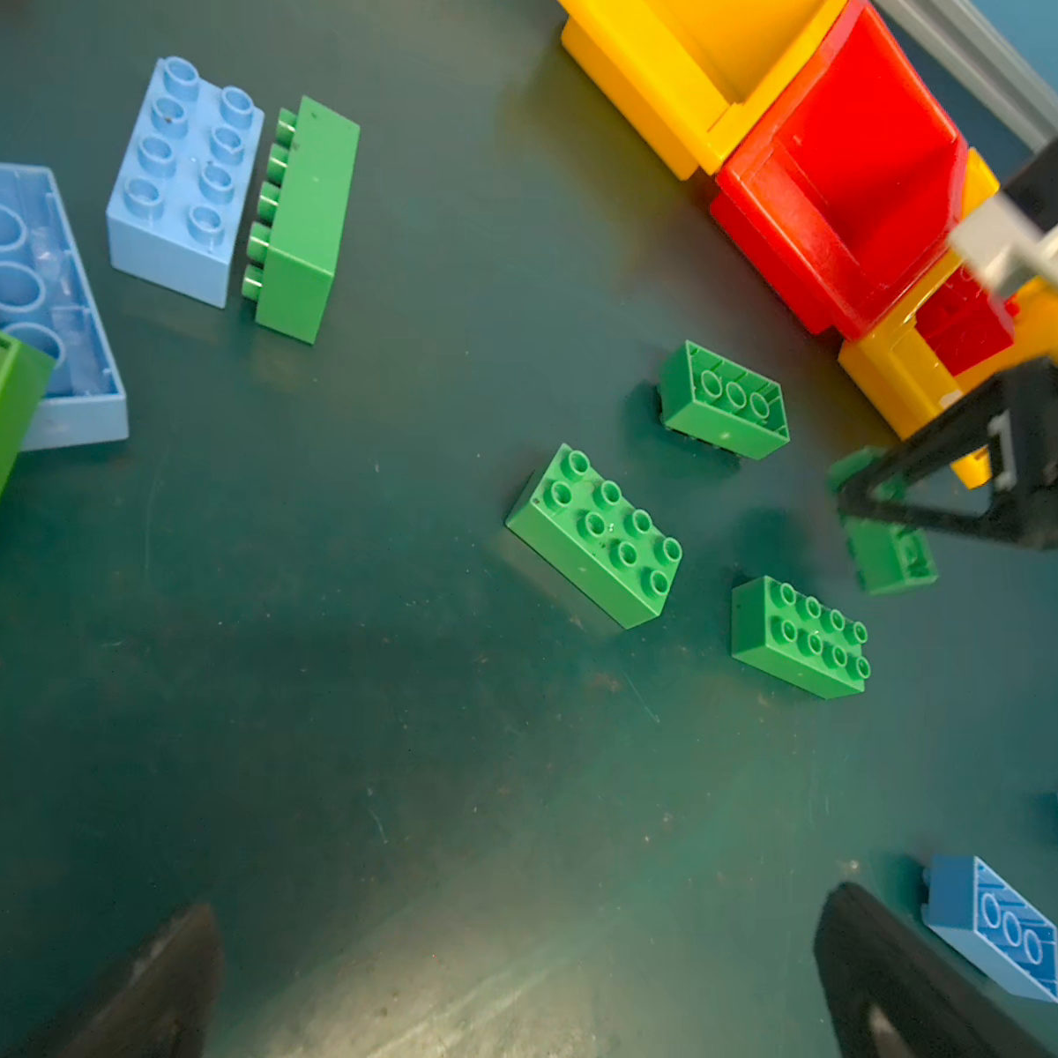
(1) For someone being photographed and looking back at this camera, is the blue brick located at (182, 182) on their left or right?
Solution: right
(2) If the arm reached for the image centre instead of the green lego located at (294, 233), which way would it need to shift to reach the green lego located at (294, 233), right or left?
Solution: left
